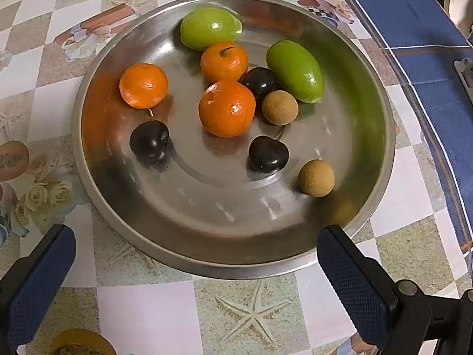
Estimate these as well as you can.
**If the camera can't move and both are equally far away, which of the steel bowl at x=199, y=212 or the dark fruit at x=266, y=153 would need a more telephoto setting to fill the picture?**
The dark fruit.

**At the same range, which of the dark fruit at x=266, y=153 or the steel bowl at x=199, y=212 would return fewer points to a depth camera?**
The dark fruit.

